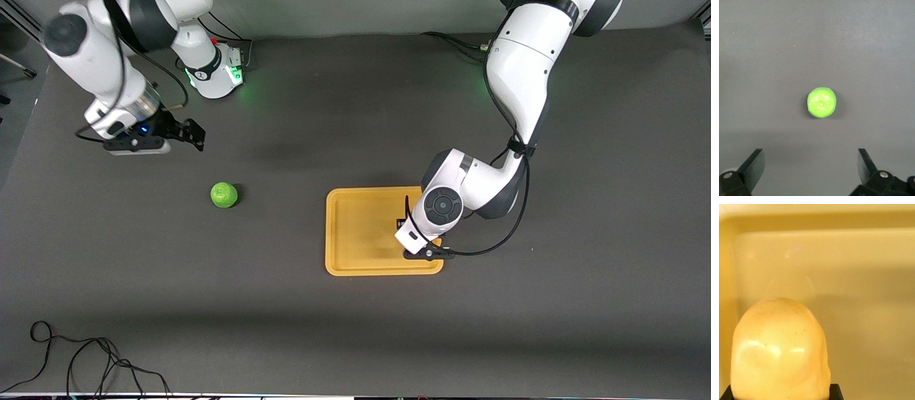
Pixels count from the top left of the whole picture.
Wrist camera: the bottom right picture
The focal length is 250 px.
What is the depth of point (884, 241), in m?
0.19
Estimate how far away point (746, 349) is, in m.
0.13
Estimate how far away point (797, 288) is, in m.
0.20
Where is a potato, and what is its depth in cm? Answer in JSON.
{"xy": [780, 365], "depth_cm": 12.9}
